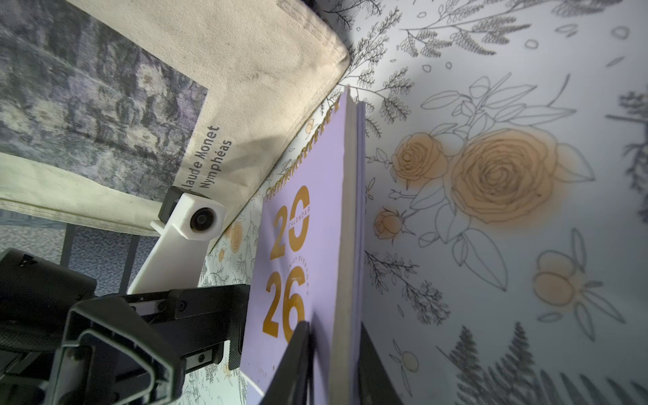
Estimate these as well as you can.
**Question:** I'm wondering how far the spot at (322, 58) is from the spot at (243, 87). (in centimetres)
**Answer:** 7.5 cm

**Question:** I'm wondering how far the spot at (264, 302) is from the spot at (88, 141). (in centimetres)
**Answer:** 22.3 cm

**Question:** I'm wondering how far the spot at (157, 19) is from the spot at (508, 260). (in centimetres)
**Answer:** 25.7 cm

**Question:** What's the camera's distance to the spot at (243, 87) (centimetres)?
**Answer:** 20.5 cm

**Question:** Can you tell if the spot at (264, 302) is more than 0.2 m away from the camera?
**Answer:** nope

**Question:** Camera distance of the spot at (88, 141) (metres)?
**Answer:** 0.209 m

